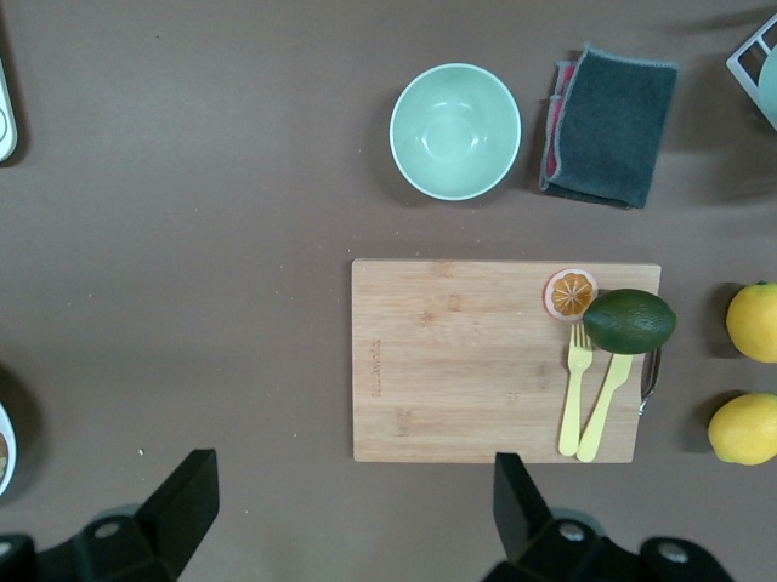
Query: How much left-right adjustment before the fingers are lined up with the cutting board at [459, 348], in centimeters?
Result: Right: 8.9 cm
Query: Please report the distance between the lens and the cutting board. Answer in centimeters.
Result: Approximately 51.9 cm
